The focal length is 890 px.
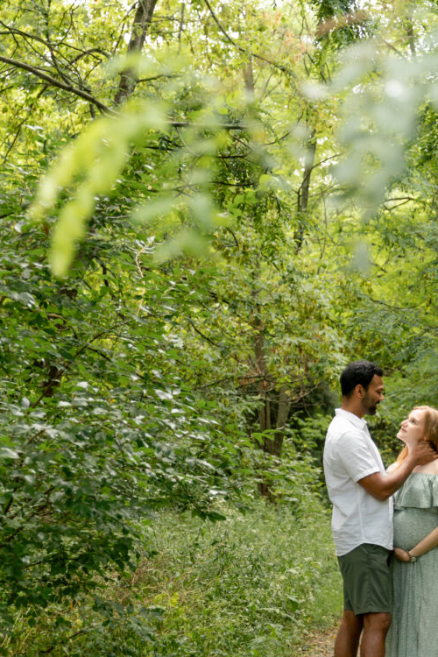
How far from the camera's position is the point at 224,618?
664 centimetres

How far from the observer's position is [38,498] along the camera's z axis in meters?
3.90

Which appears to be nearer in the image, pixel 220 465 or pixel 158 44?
pixel 220 465

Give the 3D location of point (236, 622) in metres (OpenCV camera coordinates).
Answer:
(0.13, 2.24, 6.75)

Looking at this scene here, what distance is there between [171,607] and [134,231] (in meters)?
3.13

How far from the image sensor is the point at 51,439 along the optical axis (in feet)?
12.2

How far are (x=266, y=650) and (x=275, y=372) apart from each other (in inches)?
246

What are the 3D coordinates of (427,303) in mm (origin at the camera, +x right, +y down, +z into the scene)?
(2777, -333, 11816)

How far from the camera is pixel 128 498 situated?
14.1 feet

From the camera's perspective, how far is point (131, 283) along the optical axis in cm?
505

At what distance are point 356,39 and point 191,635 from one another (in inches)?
156

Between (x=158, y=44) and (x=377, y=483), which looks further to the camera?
(x=158, y=44)

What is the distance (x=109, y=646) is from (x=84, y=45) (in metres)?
7.11

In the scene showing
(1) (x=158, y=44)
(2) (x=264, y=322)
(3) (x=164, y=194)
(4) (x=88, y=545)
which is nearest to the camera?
(3) (x=164, y=194)

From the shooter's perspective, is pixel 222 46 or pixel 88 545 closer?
pixel 88 545

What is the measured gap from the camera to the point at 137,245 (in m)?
4.62

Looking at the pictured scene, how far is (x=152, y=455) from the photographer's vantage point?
418 centimetres

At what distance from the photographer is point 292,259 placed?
12.2 metres

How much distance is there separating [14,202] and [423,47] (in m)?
4.85

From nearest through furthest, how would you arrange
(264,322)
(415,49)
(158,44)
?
1. (415,49)
2. (158,44)
3. (264,322)

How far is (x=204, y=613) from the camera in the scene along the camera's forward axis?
655cm

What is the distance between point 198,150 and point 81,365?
8.21 feet

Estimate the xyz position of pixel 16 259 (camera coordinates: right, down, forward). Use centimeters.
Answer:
(-93, -31, 409)
